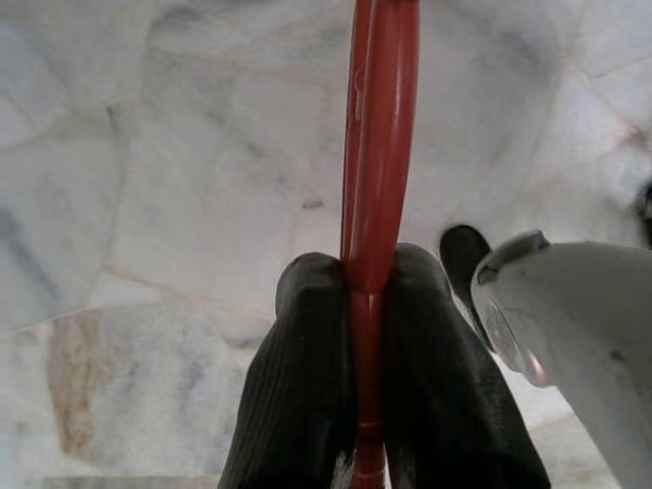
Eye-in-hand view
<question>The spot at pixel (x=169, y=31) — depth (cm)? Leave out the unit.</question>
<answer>64</answer>
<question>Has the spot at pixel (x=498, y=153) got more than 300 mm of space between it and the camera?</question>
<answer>Yes.</answer>
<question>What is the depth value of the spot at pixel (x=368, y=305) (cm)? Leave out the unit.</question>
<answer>8</answer>
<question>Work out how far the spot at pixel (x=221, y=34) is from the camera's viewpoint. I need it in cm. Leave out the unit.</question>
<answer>63</answer>
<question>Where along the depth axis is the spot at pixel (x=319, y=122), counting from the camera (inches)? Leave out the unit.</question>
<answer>24</answer>
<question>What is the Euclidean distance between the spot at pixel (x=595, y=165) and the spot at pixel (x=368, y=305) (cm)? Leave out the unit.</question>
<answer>63</answer>
